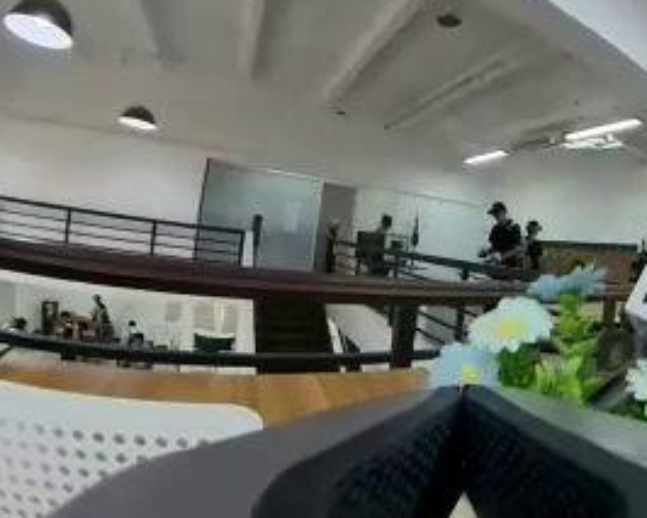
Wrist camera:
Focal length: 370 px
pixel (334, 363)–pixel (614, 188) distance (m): 5.24
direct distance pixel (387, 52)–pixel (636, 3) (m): 3.44
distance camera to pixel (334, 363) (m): 1.08
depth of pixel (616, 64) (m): 1.25
